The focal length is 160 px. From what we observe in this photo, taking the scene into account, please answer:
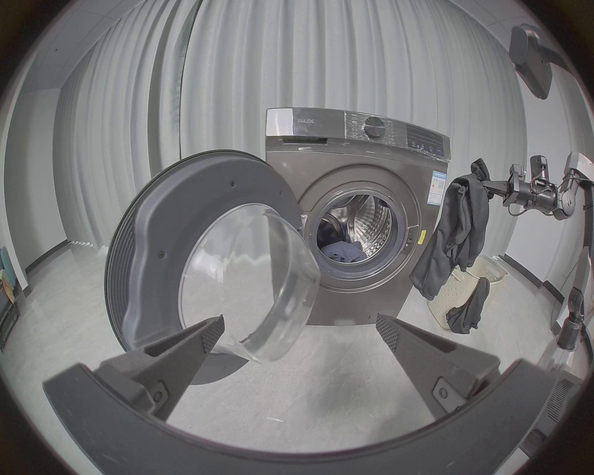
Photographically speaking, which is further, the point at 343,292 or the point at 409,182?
the point at 343,292

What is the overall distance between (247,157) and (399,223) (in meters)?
0.486

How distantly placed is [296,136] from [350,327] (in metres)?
0.804

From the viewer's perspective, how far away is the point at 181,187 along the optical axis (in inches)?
5.67

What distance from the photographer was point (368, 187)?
43.4 cm

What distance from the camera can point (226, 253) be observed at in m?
0.204

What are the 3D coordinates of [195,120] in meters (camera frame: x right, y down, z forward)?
(-0.644, -0.738, 0.770)

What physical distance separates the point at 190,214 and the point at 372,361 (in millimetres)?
774

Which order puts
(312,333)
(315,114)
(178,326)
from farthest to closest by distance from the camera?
(312,333) > (315,114) > (178,326)

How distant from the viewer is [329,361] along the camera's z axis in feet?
1.735

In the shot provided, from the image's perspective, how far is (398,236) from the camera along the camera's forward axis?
0.489 meters

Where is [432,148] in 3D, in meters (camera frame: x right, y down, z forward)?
(0.414, -0.270, 0.354)

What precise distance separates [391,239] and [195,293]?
23.19 inches

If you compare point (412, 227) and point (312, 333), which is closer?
point (412, 227)

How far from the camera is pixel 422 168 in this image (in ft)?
1.274

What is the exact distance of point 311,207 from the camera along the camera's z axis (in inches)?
18.68

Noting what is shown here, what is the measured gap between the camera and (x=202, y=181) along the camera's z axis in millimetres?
165

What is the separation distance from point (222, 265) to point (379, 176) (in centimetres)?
45.9

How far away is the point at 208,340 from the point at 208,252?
0.132 meters

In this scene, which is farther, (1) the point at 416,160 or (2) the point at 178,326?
(1) the point at 416,160

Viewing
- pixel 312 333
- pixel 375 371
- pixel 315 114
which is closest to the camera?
pixel 315 114

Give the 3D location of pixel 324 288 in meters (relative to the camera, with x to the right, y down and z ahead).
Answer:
(0.104, 0.193, 0.584)

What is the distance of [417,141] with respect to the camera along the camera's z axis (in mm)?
355
